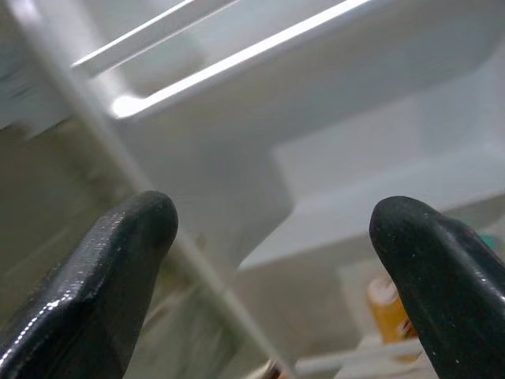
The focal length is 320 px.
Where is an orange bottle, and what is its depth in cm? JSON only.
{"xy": [388, 306], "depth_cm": 43.2}
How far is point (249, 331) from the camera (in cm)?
39.9
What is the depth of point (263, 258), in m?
0.358
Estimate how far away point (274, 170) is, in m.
0.360
